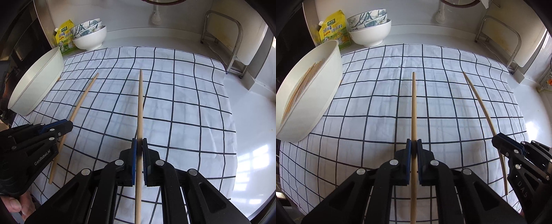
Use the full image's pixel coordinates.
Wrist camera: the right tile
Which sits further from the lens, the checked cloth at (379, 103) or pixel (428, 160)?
The checked cloth at (379, 103) is farther.

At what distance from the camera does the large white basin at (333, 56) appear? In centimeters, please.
Approximately 11.7 centimeters.

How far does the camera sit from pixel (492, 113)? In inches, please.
I'd say 6.2 inches.

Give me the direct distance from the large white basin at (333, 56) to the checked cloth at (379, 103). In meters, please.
It's about 0.121 meters.

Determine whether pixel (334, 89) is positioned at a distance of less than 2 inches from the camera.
Nope

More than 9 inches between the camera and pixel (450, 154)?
Nope

